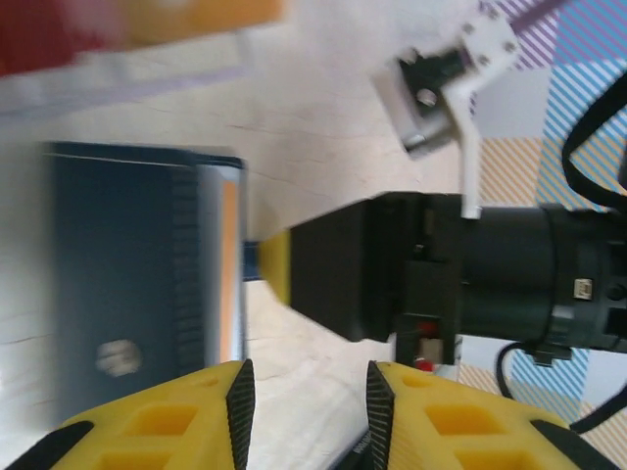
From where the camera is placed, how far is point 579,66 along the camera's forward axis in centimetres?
46.5

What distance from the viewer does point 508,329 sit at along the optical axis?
0.148 metres

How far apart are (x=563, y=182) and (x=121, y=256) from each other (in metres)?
0.541

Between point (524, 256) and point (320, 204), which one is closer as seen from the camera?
point (524, 256)

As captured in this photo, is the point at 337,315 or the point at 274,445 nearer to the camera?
the point at 337,315

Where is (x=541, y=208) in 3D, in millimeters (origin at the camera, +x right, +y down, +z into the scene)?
(96, -12, 157)

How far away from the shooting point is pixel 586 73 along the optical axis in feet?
1.518

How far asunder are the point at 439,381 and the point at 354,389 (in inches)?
10.71

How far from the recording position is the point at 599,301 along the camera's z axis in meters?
0.132

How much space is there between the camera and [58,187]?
12.6 cm

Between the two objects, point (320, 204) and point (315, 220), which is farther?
point (320, 204)

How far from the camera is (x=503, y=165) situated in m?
0.533

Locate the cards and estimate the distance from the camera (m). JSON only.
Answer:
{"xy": [49, 33], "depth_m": 0.072}

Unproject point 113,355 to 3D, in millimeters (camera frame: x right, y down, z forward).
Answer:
(-70, 43, 138)

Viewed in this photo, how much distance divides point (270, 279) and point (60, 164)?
0.096m

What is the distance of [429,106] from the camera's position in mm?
157

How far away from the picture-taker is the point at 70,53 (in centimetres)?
7.3

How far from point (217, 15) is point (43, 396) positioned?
13.6 cm
